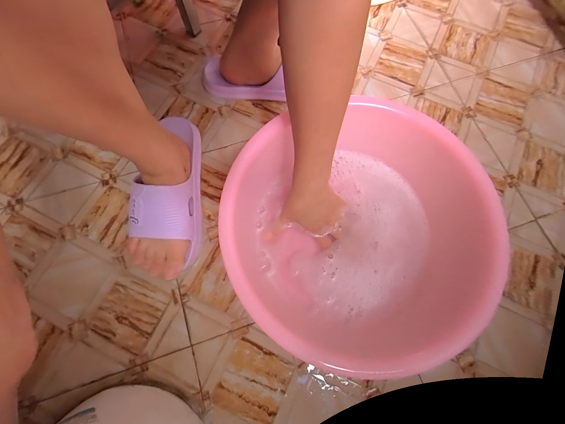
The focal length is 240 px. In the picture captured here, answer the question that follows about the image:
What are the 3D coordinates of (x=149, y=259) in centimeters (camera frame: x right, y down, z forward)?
(-19.4, 6.9, 35.0)

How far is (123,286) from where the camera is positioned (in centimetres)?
36.5

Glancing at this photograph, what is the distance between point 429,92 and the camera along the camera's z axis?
0.481 m

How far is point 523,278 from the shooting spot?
1.263 ft

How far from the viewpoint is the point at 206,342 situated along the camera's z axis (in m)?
0.350

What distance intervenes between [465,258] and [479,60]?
1.429 feet

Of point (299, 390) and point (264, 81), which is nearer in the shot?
point (299, 390)

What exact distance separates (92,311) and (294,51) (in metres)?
0.437

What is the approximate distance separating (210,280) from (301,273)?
0.143 m

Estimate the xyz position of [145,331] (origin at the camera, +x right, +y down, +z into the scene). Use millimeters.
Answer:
(-202, 176, 351)

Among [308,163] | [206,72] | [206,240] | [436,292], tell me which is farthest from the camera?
[206,72]

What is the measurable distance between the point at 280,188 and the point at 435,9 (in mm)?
526

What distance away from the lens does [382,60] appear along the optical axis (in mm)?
487

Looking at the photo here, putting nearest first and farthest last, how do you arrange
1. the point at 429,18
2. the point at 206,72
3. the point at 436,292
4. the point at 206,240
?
the point at 436,292 < the point at 206,240 < the point at 206,72 < the point at 429,18

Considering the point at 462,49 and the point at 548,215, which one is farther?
the point at 462,49

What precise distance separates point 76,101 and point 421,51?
60.9cm

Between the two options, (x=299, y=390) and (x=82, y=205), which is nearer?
(x=299, y=390)

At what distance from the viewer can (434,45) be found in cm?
50.1

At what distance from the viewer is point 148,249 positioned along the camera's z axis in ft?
1.153

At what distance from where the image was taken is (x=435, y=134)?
32.5cm

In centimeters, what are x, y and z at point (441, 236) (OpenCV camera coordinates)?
(23.5, 3.6, 35.3)

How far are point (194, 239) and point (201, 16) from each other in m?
0.476

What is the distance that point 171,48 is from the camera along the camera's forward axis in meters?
0.494
